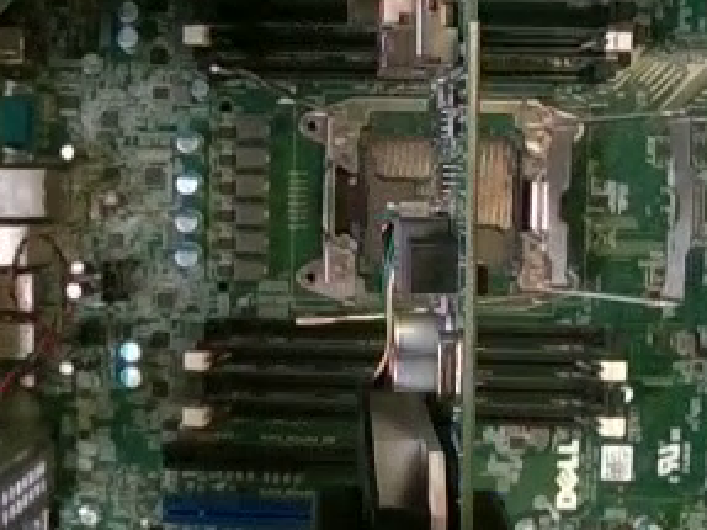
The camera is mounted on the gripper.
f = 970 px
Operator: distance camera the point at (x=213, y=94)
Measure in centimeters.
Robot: about 35 cm
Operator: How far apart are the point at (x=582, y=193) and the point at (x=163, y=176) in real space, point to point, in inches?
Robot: about 6 in
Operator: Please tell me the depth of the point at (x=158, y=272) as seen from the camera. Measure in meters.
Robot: about 0.36 m
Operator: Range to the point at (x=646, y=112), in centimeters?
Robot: about 35 cm
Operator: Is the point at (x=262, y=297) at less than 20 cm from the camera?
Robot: no
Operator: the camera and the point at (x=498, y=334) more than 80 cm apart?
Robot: no
